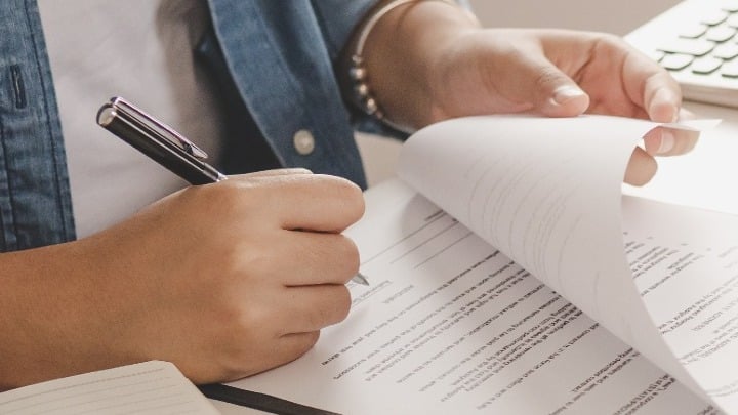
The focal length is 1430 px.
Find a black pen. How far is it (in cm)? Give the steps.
Position in the image: (163, 146)
Edges: (104, 105), (368, 283)
Size in pixels = sqrt((368 - 104)^2 + (283 - 105)^2) = 318 px
Actual size ≈ 12.5 cm
Distance from the camera = focal length * actual size / size in pixels = 1430 * 12.5 / 318 = 56.2 cm
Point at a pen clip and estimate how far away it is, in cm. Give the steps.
Position in the image: (156, 127)
Edges: (111, 99), (206, 158)
Size in pixels = sqrt((206 - 111)^2 + (158 - 99)^2) = 112 px
Actual size ≈ 4.4 cm
Distance from the camera = focal length * actual size / size in pixels = 1430 * 4.4 / 112 = 56.2 cm
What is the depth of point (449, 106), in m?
0.760
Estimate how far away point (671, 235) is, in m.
0.603
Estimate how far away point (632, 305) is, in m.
0.511
